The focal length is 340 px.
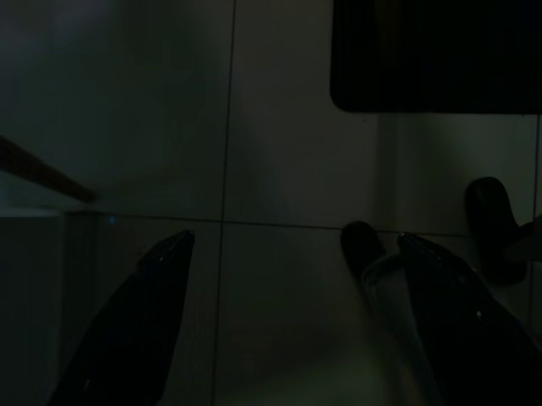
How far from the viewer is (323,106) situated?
0.64 m

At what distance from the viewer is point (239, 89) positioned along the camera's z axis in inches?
25.83

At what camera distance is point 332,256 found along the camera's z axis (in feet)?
2.10

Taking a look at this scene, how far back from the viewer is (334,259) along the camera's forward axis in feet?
2.10

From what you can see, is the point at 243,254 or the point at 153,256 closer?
the point at 153,256

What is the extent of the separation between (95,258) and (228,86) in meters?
0.44

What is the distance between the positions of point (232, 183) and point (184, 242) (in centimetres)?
56.2

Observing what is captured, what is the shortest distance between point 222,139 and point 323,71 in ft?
0.76

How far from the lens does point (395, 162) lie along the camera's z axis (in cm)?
63.0

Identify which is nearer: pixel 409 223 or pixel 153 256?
pixel 153 256

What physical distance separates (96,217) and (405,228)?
60.6 cm

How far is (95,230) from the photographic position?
0.68 m

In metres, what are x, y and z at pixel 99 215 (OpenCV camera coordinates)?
(-0.350, 0.023, 0.681)

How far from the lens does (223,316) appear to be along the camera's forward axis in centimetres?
65.9

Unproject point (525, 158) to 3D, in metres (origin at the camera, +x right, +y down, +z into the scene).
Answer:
(0.464, -0.083, 0.618)

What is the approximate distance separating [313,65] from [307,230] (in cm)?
31.3

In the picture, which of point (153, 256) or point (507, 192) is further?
point (507, 192)

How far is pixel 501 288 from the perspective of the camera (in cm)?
62.2

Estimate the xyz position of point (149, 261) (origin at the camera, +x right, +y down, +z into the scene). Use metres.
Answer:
(-0.032, 0.015, 0.088)

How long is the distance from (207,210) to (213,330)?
0.773 feet

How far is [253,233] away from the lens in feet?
2.14
